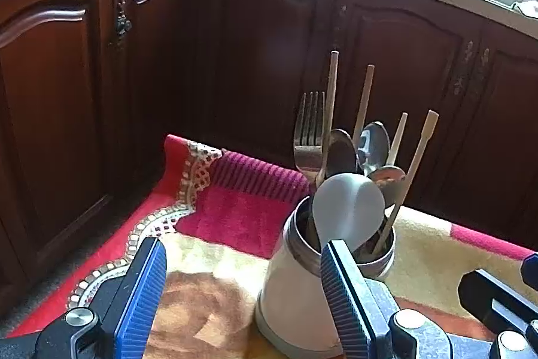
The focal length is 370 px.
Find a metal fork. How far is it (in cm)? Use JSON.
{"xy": [307, 132], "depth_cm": 27.2}
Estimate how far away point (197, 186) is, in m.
0.47
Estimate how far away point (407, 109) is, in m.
0.97
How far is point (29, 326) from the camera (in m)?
0.29
